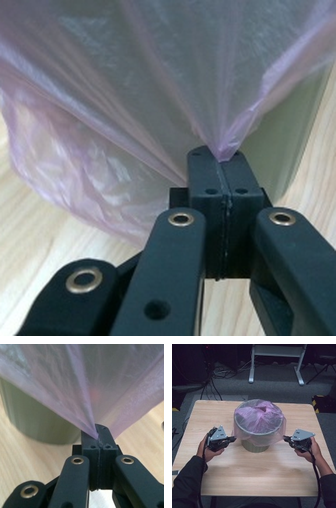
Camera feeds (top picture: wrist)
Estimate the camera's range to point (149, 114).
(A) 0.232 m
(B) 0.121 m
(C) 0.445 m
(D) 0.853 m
(B) 0.121 m
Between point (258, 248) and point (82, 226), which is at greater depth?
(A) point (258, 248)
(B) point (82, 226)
(B) point (82, 226)
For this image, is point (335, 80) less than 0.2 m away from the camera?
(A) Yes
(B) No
(B) No
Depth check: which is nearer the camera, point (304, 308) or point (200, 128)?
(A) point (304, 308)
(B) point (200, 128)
(A) point (304, 308)
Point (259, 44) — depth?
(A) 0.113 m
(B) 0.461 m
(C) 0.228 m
(A) 0.113 m
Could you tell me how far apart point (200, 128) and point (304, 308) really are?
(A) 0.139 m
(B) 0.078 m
(B) 0.078 m
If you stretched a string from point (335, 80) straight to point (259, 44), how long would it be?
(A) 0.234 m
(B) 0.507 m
(A) 0.234 m
